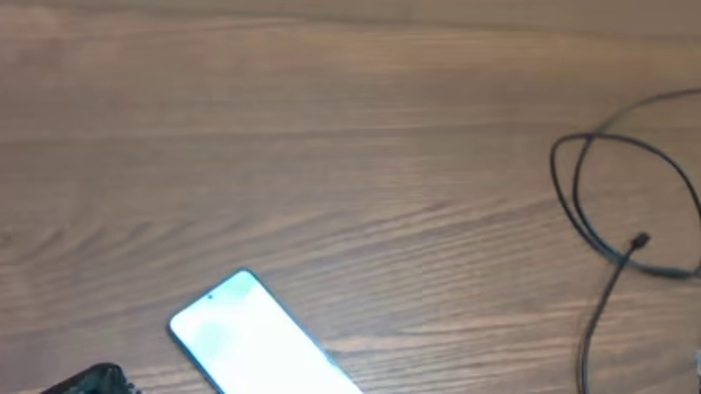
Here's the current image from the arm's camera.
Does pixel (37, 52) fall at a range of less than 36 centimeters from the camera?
no
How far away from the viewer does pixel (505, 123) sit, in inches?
Depth: 26.0 inches.
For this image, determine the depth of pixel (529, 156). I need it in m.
Roughly 0.638 meters from the viewpoint.
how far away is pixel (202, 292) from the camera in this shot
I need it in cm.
I'd say 48.9 centimeters.
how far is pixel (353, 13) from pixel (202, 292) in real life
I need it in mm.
They're about 372 millimeters apart.
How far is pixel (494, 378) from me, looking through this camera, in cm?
Looks like 49.3 centimeters.
